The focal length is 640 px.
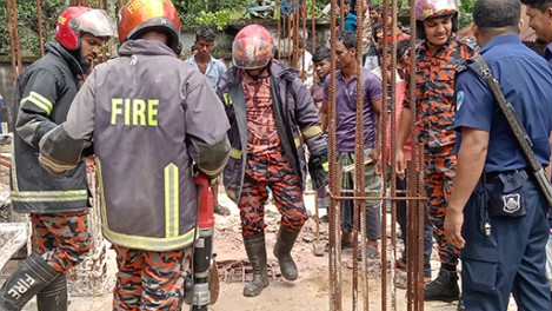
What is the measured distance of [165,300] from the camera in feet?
9.81

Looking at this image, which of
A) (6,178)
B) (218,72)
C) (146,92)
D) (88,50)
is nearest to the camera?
(146,92)

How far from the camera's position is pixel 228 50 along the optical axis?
1198 centimetres

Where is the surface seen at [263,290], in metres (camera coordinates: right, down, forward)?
(-0.10, 1.02, 4.84)

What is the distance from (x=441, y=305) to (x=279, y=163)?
150 centimetres

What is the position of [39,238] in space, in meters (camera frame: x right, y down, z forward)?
(-1.38, 0.49, 3.69)

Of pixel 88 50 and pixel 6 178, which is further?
pixel 6 178

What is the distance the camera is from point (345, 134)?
529 cm

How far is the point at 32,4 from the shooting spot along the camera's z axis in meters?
16.2

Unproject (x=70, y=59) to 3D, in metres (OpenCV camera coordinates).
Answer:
(-1.19, -0.55, 3.65)

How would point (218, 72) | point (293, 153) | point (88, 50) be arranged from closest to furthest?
point (88, 50) < point (293, 153) < point (218, 72)

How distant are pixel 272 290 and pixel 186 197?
2116 millimetres

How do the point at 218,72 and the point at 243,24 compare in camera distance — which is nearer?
the point at 218,72

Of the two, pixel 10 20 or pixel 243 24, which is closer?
pixel 10 20

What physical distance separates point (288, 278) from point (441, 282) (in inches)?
44.3

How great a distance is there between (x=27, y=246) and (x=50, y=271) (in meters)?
2.22

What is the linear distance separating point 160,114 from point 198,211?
1.77 feet

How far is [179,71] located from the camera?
2.89 meters

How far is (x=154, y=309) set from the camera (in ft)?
9.77

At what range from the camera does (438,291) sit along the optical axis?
15.0 ft

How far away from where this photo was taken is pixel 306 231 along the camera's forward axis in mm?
6541

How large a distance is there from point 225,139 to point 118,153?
1.60 ft

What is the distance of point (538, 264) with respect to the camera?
315 cm
